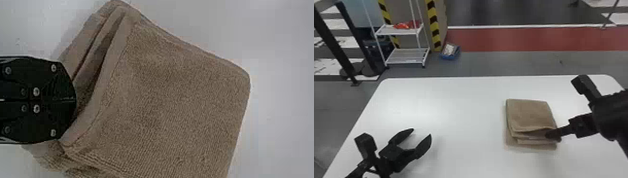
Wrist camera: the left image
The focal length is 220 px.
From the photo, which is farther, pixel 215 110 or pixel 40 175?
pixel 215 110

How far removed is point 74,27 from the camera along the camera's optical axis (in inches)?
10.23

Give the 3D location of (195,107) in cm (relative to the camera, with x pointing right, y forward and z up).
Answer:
(4.1, 24.3, -2.0)

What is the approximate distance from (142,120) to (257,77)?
0.201 m

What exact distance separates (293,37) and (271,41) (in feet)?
0.178

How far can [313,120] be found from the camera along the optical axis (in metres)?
0.340

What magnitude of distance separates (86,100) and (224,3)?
27.1cm

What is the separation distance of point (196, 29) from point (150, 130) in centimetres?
17.3

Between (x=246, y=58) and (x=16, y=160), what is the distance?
1.036 ft

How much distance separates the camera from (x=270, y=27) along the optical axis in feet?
1.248

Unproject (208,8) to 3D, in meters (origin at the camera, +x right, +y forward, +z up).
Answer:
(0.078, 0.347, 0.122)

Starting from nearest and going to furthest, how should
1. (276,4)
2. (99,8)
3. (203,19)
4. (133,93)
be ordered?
(133,93) → (99,8) → (203,19) → (276,4)

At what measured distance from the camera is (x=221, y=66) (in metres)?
0.260

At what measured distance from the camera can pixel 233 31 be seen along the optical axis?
348 millimetres

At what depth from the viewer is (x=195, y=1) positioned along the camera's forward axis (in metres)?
0.342

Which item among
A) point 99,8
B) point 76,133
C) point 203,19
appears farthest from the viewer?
point 203,19

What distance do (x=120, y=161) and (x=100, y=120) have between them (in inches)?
1.68

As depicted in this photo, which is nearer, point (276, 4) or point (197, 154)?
point (197, 154)

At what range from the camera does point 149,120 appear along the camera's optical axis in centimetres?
22.4

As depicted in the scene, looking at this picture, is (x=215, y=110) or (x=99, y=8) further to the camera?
(x=99, y=8)

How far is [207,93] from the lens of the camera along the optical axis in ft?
0.824

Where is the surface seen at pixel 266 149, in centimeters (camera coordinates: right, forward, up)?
(14.2, 29.2, -8.0)

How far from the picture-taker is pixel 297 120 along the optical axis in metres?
0.329
